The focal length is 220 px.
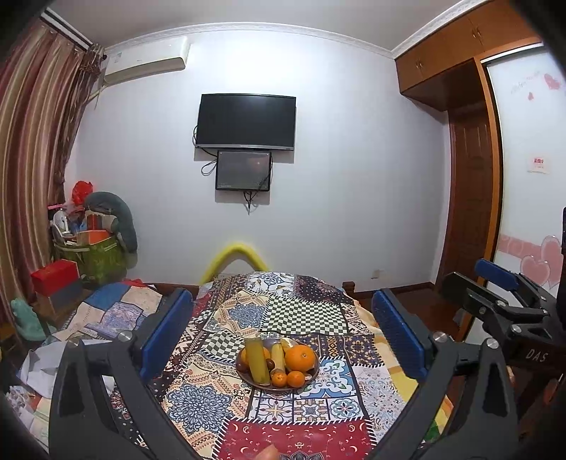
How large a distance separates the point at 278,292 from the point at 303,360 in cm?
42.2

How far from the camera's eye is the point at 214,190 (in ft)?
5.07

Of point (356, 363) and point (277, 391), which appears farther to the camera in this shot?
point (356, 363)

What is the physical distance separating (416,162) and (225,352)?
6.950ft

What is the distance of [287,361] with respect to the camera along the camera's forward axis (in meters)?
0.38

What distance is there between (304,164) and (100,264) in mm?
1696

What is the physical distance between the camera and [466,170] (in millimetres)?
1502

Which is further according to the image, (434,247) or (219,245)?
(434,247)

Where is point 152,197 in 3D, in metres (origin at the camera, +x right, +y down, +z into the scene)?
(-1.029, -0.241, 1.468)

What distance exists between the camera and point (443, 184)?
6.031 feet

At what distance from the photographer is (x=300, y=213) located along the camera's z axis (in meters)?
1.67

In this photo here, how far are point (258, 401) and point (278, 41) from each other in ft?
7.25

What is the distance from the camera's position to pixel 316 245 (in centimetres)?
173.7

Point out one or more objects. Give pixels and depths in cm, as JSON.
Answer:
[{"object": "banana", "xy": [278, 356], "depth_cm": 43.4}, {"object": "smaller screen", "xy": [243, 171], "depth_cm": 147.7}, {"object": "black TV", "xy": [246, 121], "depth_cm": 141.6}, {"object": "round dark plate", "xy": [312, 370], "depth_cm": 40.7}, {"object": "tall yellow-green bottle", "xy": [258, 361], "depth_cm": 37.4}, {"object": "patchwork cloth", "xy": [301, 315], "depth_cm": 67.8}]

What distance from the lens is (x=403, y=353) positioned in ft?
0.23

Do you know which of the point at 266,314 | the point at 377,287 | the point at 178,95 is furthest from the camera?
the point at 377,287

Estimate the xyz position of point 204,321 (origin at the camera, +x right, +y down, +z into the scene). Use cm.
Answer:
(-23.3, 27.4, 57.0)

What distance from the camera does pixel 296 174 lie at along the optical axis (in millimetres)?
1608
